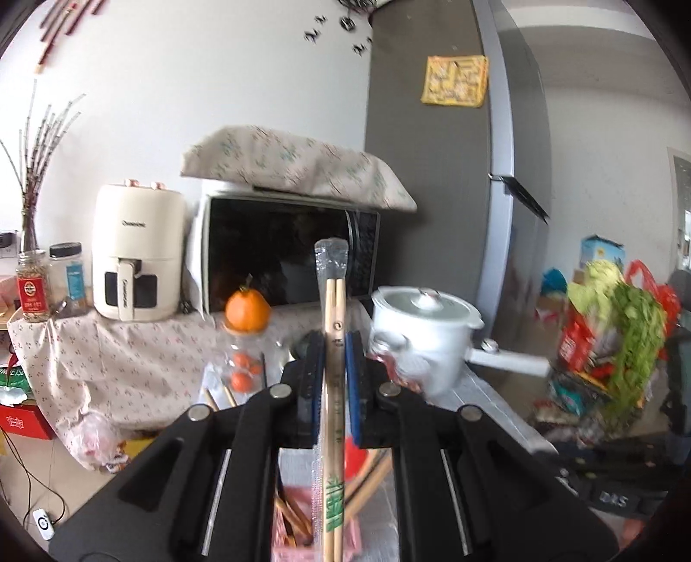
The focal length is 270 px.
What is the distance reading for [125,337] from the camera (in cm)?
42.2

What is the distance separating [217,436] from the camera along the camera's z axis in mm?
61

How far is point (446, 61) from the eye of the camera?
2.020ft

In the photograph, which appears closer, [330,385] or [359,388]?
[359,388]

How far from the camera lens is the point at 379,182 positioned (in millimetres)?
652

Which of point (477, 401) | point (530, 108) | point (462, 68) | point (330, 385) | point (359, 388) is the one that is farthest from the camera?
point (530, 108)

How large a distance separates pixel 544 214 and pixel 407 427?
1283 millimetres

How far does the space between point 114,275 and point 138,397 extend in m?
0.283

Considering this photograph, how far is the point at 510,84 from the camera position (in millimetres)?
494

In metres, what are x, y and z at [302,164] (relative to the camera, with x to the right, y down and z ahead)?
(-0.065, -0.225, 0.525)

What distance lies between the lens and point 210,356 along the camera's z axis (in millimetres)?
550

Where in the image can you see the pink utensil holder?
(354, 532)

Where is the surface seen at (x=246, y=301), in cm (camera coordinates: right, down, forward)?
(-14.7, 4.8, 42.8)

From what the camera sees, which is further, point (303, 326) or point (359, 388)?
point (303, 326)

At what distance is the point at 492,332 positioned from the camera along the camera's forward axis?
0.631m

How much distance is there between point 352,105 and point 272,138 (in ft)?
2.145

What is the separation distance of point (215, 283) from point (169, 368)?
0.239m

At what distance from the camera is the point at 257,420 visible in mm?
64
